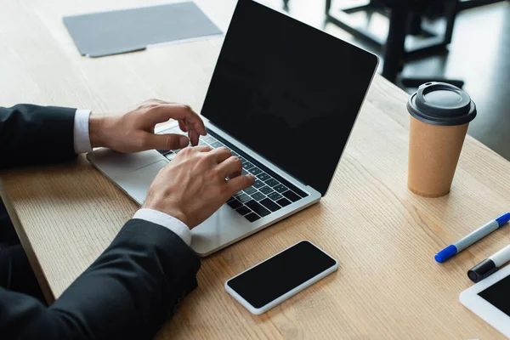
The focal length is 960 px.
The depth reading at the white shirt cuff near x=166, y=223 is 121 centimeters.
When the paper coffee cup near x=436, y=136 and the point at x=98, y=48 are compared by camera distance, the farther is the point at x=98, y=48.
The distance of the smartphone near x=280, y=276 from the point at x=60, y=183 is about 38 centimeters.
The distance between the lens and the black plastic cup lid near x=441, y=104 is 126 centimeters.
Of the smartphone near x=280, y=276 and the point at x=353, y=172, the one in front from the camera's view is the smartphone near x=280, y=276.
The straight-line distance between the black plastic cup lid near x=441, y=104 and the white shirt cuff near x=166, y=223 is 39 centimeters.
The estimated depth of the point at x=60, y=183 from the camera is 138 centimeters.
